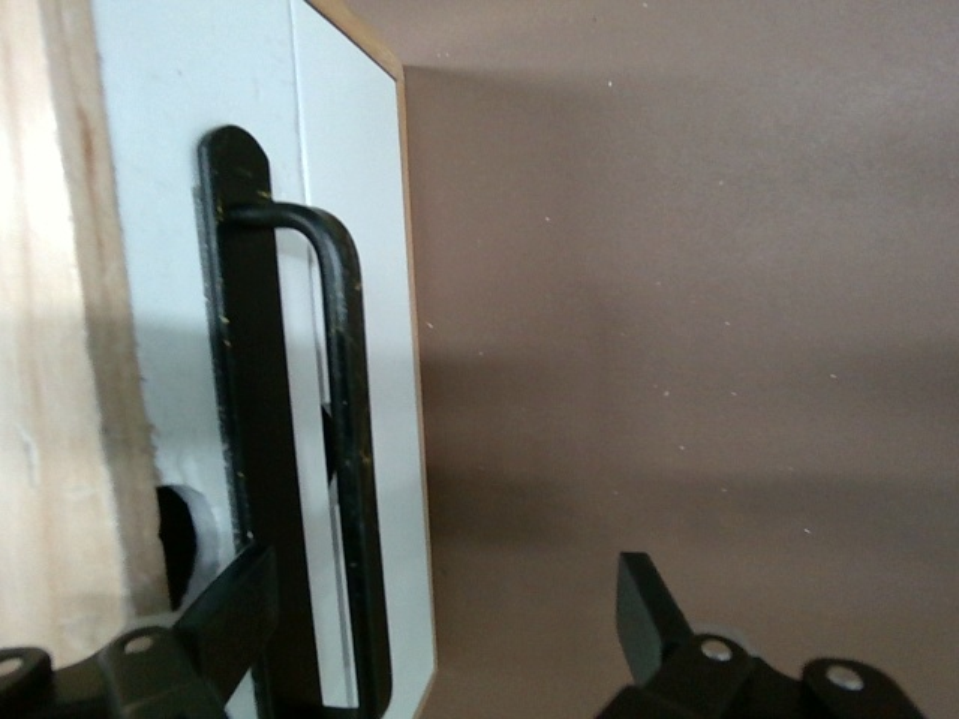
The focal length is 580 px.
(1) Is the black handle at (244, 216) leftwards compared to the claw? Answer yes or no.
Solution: Yes.
